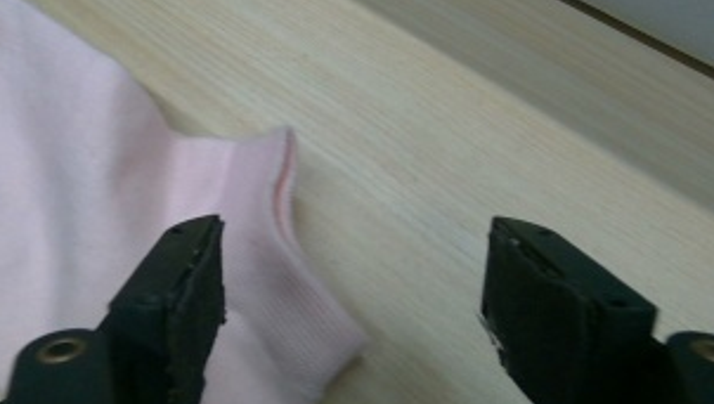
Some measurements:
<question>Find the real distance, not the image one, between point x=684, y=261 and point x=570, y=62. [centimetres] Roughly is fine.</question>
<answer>7</answer>
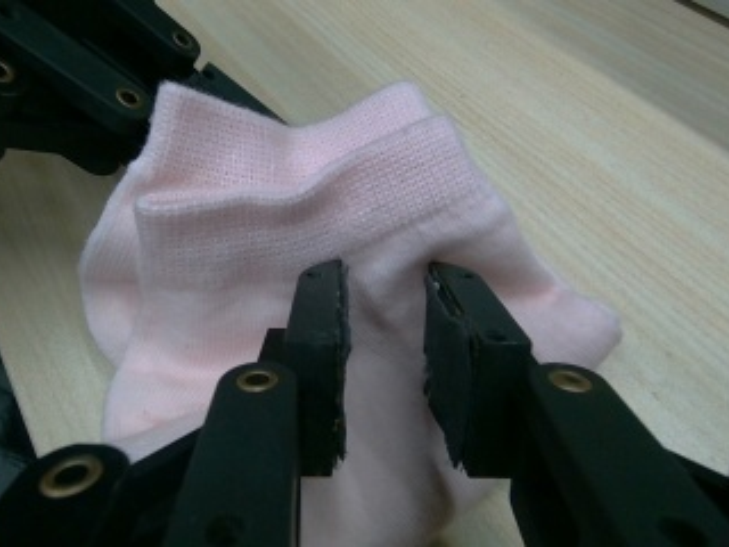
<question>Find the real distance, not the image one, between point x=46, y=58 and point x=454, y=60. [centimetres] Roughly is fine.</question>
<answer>12</answer>
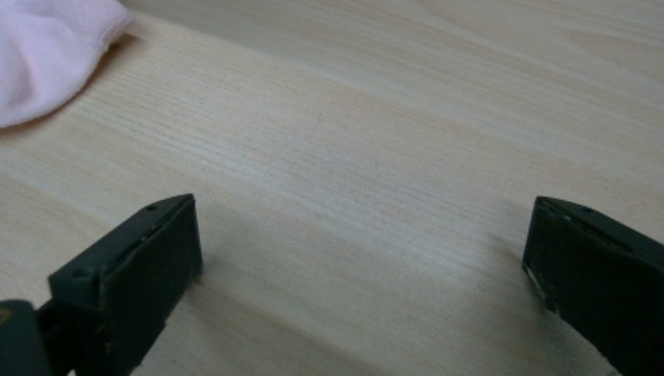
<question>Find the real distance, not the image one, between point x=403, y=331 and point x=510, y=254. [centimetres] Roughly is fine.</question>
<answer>4</answer>
